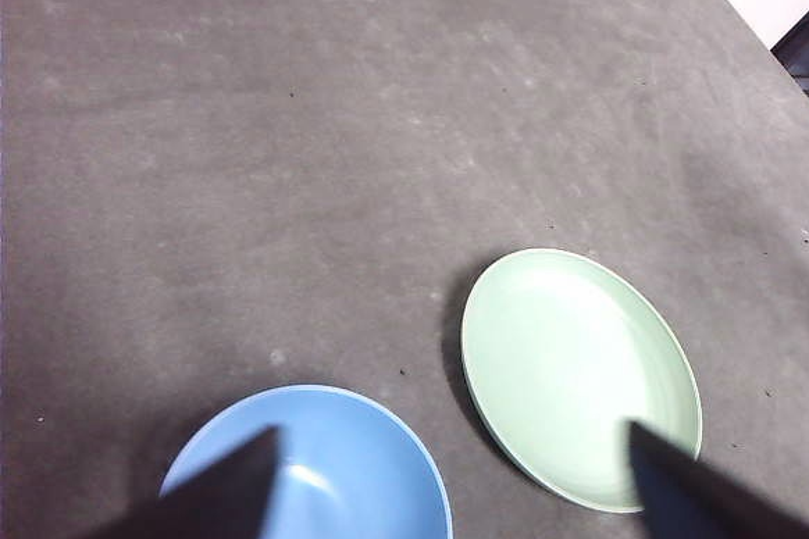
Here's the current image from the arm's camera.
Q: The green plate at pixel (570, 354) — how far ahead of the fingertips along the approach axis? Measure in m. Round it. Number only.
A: 0.32
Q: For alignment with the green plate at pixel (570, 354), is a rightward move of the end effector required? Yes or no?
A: Yes.
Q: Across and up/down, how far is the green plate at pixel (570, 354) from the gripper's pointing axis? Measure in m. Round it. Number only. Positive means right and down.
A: 0.09, 0.14
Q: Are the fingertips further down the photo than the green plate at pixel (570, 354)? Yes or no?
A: Yes.
